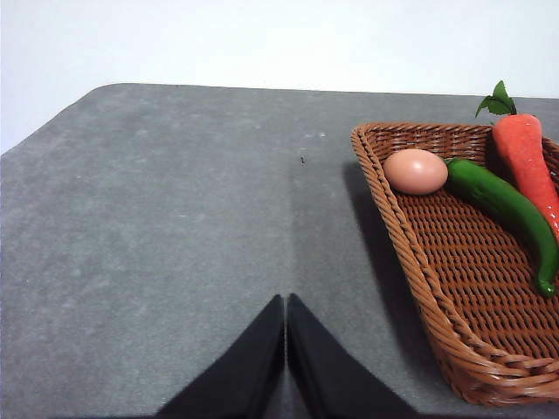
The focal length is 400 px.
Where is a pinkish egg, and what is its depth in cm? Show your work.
Location: (415, 170)
Endpoints: (415, 149), (415, 195)
Size in the image = 195 − 149 = 46 px
Real size ≈ 4.6 cm
Depth = focal length × real size ÷ size in the image = 400 × 4.6 ÷ 46 = 40.0 cm
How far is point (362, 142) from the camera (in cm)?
38.9
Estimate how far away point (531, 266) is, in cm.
31.9
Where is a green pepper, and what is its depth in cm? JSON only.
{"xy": [507, 210], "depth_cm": 35.5}
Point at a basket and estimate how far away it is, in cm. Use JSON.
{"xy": [419, 279], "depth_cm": 22.9}
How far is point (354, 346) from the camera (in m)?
0.27
